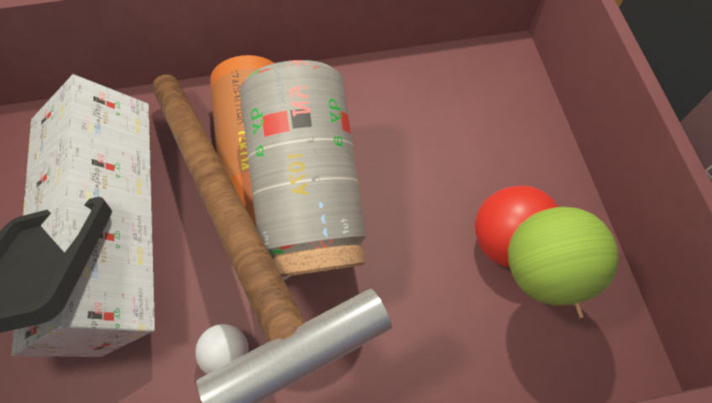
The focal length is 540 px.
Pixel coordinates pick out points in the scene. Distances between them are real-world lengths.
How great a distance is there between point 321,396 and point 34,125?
332mm

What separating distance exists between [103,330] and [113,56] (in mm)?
269

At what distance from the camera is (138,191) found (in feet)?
1.416

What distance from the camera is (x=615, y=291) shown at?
1.500 ft

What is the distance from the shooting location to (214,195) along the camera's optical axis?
0.385 meters

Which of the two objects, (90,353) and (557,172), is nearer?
(90,353)

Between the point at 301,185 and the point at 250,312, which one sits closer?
the point at 301,185

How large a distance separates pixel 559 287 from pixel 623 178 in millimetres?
161

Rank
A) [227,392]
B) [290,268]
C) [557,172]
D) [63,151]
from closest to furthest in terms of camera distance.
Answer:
[227,392] → [290,268] → [63,151] → [557,172]

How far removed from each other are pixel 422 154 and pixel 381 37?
13.4cm

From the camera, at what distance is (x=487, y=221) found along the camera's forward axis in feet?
1.400

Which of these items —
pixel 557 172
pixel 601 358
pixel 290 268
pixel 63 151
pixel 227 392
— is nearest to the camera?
pixel 227 392

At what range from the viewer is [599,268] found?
0.342 m

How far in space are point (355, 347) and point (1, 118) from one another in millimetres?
445

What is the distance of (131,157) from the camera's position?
1.443 feet

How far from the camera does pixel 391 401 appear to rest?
41.8 cm

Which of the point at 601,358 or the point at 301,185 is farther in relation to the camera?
the point at 601,358

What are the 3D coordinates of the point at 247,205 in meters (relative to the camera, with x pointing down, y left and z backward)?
(0.003, 0.086, -0.421)

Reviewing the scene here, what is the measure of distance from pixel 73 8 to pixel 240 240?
0.264 meters

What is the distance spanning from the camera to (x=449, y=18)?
1.778 feet

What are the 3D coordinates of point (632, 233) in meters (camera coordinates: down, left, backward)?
(0.027, -0.235, -0.454)

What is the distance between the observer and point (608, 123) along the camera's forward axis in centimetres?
46.3

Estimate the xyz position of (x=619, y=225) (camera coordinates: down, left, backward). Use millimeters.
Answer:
(21, -232, -472)
